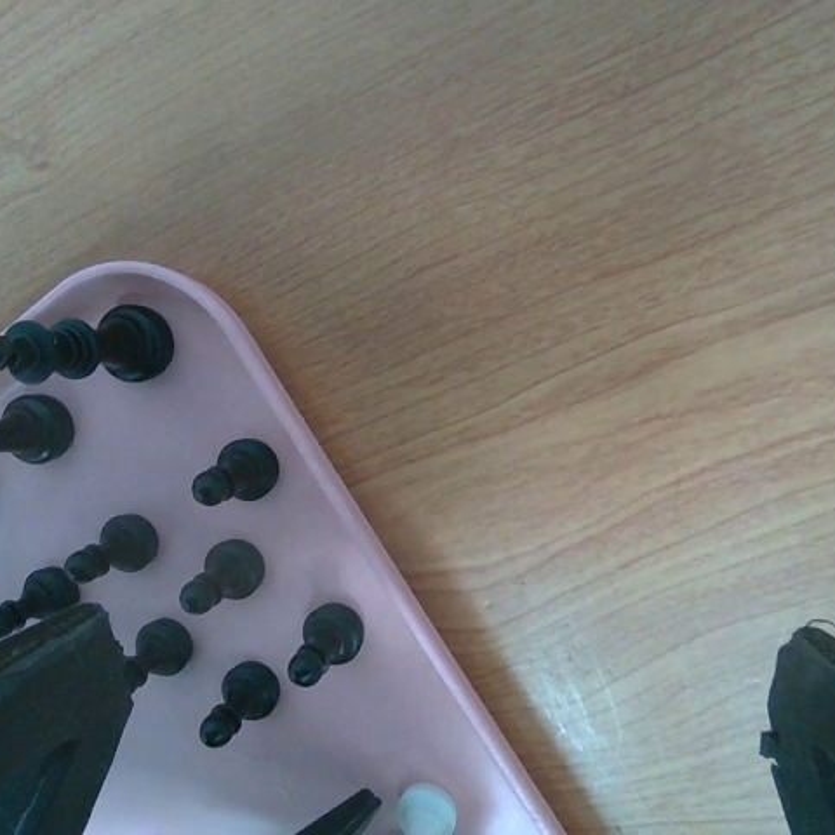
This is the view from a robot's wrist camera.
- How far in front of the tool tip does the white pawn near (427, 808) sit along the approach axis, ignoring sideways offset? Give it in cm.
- 4.1cm
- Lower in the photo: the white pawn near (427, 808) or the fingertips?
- the white pawn near (427, 808)
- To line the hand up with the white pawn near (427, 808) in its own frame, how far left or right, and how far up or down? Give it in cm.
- left by 0.6cm, down by 9.4cm
